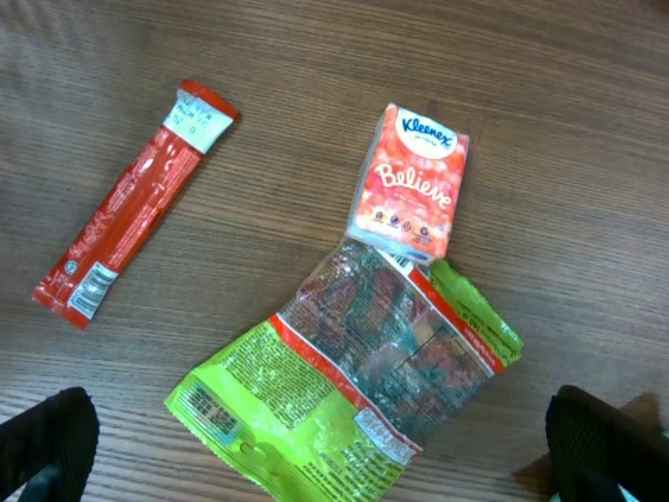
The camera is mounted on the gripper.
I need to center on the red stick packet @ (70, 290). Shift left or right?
left
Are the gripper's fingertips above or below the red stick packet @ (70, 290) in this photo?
below
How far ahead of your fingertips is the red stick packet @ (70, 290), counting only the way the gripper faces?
roughly 0.14 meters
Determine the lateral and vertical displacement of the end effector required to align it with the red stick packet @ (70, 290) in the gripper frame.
left by 0.14 meters; down by 0.06 meters
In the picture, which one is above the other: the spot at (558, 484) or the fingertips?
the fingertips
